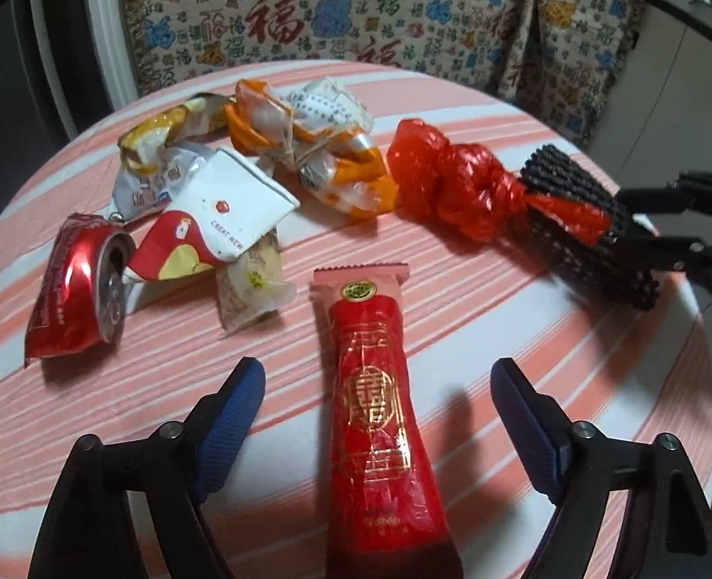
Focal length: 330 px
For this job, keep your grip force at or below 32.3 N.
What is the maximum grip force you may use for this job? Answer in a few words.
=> 32.3 N
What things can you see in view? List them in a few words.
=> Crushed red can, assorted wrappers, red packet, black textured object, striped tablecloth, patterned fabric, grippers
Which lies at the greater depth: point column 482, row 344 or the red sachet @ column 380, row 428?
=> point column 482, row 344
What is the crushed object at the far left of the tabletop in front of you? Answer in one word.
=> Can
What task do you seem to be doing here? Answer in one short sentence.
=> You seem to be picking up wrappers and other litter from a table.
